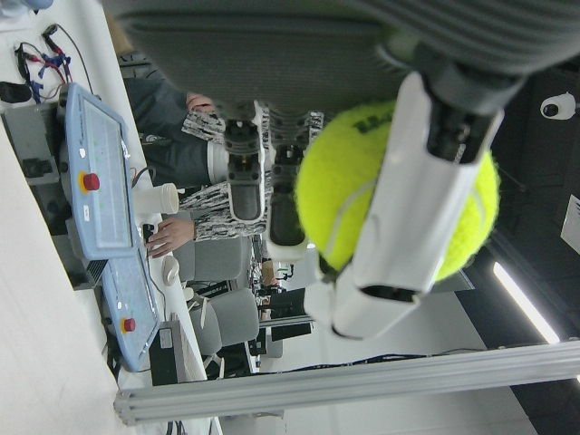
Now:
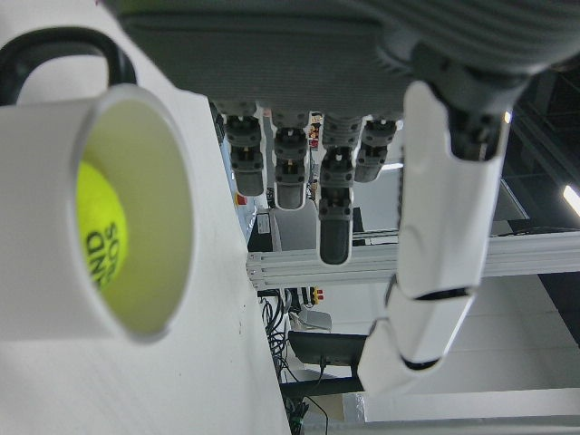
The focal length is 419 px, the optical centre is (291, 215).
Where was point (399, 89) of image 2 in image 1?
on the gripper
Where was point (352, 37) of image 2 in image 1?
on the gripper
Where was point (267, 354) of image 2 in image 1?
out of view
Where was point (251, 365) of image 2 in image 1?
out of view
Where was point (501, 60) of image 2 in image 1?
on the gripper
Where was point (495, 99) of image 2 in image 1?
on the gripper
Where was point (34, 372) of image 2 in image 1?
out of view
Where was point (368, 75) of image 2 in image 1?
on the gripper
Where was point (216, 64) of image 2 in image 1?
on the gripper
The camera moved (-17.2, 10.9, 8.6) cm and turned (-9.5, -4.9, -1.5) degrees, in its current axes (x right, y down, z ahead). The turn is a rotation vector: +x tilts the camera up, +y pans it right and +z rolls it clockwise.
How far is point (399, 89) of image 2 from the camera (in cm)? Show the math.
Match in image 1: it moves with the camera, so can't triangulate
Estimated depth ≈ 9.0 cm
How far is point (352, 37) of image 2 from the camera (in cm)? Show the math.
Match in image 1: it moves with the camera, so can't triangulate
Estimated depth ≈ 7.9 cm
